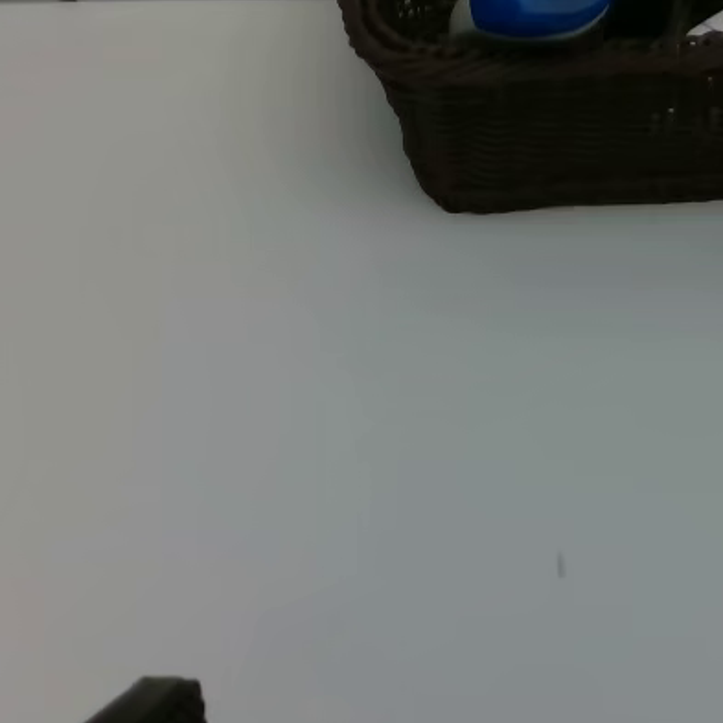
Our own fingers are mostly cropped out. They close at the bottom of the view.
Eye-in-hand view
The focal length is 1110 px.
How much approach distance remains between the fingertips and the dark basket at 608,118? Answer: 39.9 cm
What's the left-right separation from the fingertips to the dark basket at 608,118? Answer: 3.5 cm right
